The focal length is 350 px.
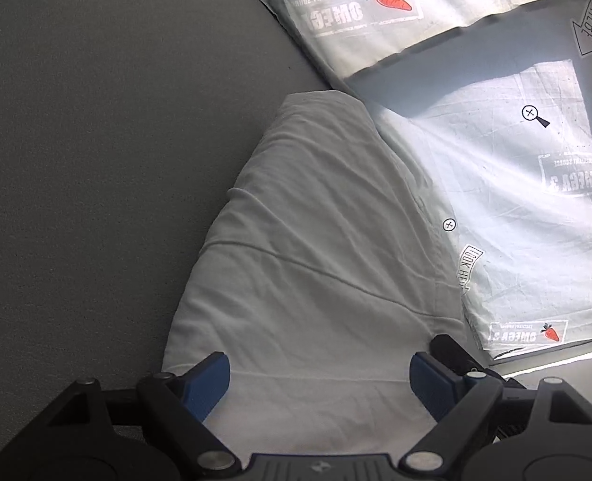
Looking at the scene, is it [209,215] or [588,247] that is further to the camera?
[588,247]

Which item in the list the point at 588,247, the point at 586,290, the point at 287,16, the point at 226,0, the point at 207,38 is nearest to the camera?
the point at 207,38

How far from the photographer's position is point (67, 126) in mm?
165

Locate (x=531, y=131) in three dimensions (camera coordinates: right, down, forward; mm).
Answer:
(363, -182, 446)

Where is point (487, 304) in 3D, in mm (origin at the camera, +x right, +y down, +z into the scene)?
(453, 145, 741)

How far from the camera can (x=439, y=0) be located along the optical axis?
37.2 cm

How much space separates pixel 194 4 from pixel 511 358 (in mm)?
1074

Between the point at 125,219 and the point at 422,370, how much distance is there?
169mm

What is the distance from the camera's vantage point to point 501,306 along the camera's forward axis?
0.73m

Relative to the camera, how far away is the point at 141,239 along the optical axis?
0.19 meters

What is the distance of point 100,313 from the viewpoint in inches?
6.09

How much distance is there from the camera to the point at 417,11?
394mm

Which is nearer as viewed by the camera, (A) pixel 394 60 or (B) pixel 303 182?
(B) pixel 303 182

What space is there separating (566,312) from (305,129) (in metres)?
0.82

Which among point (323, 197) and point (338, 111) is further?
point (338, 111)

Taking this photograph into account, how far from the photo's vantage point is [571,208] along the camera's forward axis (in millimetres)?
500

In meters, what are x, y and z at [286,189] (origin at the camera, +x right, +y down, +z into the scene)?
(-0.005, -0.029, 0.204)

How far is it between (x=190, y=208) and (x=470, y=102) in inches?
17.38

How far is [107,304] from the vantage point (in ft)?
0.52

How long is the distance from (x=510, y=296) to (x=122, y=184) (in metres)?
0.81

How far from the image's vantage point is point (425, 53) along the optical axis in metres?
0.43

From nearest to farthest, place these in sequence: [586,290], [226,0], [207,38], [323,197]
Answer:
[323,197] → [207,38] → [226,0] → [586,290]

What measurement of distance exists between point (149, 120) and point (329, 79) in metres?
0.34
